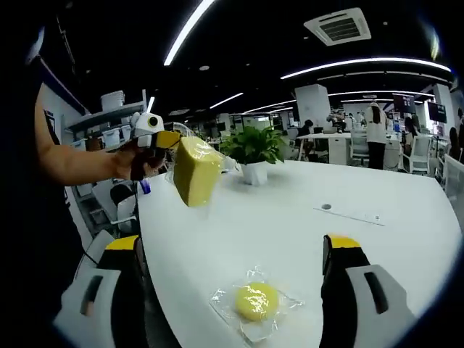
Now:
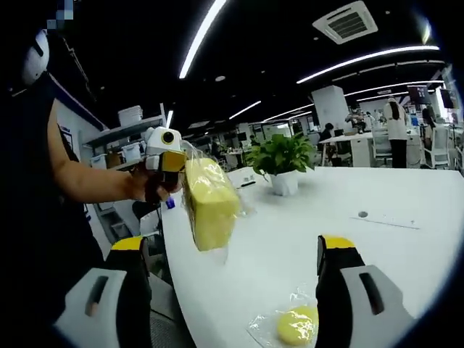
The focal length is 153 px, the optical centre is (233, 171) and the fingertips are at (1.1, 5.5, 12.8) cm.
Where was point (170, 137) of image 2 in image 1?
[154, 121]
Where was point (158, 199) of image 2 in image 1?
[142, 174]
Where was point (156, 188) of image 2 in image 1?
[142, 164]
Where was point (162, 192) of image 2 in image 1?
[147, 168]
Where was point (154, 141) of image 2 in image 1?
[142, 123]
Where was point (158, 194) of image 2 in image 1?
[144, 169]
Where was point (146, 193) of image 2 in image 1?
[132, 170]
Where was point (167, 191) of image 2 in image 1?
[152, 167]
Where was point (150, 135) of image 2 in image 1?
[137, 119]
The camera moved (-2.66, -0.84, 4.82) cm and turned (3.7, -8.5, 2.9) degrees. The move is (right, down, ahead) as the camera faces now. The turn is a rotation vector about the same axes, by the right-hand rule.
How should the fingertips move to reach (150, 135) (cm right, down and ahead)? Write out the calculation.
Same point in image 1: (137, 119)
Lens distortion: too large to triangulate
Depth by eye: about 25.9 cm
Right of the camera: about -15.9 cm
Down from the camera: about -6.9 cm
From the fingertips = (right, down, depth) - fingertips = (-15.9, -6.9, 25.9) - (1.1, 5.5, 12.8) = (-17.0, -12.4, 13.1) cm
Between the fingers? no
